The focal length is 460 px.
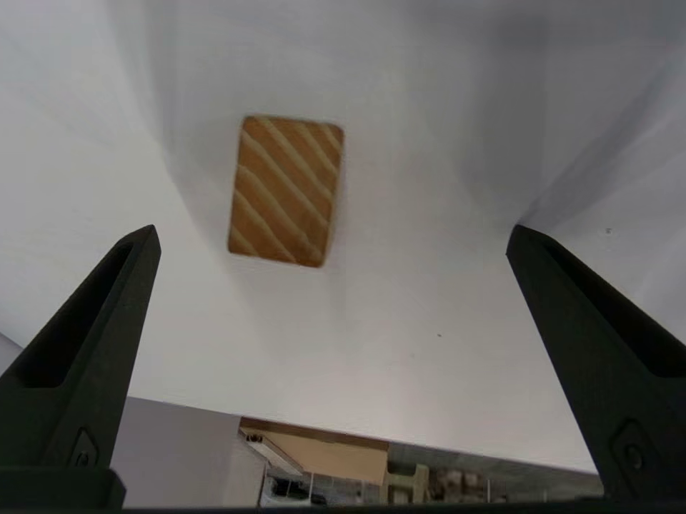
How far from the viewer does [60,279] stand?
0.209 meters

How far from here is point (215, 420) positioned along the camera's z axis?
66.8cm

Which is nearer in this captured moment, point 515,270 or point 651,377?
point 651,377

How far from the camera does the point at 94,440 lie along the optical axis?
2.97 inches

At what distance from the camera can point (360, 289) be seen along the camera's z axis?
0.174 meters

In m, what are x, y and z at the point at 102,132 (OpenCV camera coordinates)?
(-0.069, -0.036, 0.127)

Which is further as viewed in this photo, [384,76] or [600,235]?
[600,235]

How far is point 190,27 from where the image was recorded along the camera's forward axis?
0.097m

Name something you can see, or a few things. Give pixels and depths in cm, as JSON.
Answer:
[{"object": "small light-wood block", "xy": [286, 191], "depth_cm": 11.5}]

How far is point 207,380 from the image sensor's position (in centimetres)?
29.6

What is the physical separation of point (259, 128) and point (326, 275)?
0.071 meters

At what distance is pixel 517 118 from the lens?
4.11 inches

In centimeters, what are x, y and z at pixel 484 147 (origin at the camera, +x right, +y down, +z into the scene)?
(3.3, -2.6, 11.2)

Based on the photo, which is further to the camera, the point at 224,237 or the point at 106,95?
the point at 224,237

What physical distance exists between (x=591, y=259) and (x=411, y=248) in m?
0.051

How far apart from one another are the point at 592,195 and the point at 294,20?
3.28 inches

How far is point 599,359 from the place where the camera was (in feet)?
0.285

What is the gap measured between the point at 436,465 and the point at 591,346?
315.0 centimetres
